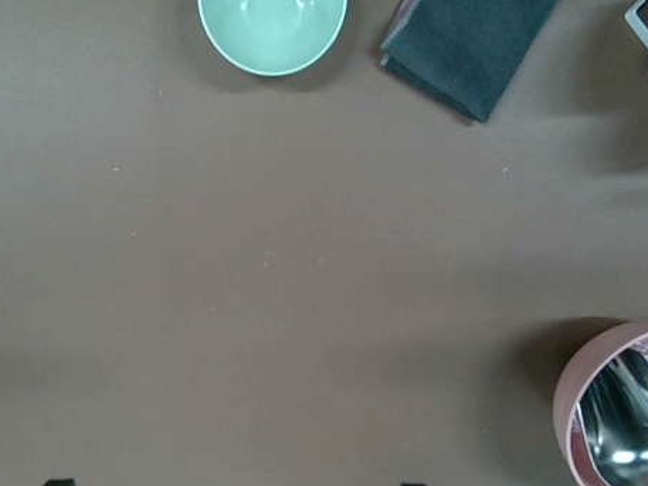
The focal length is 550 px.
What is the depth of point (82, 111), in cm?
50.0
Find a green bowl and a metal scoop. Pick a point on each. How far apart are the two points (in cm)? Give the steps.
Green bowl: pixel (272, 10), depth ≈ 46.7 cm
Metal scoop: pixel (645, 442), depth ≈ 50.2 cm
Offset in the image plane ≈ 51.3 cm
Depth offset = 50.2 - 46.7 = 3.5 cm
Total distance = sqrt(offset in the image plane^2 + depth offset^2) = sqrt(51.3^2 + 3.5^2) = 51.4 cm
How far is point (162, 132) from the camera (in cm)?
50.4
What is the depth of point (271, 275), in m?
0.539
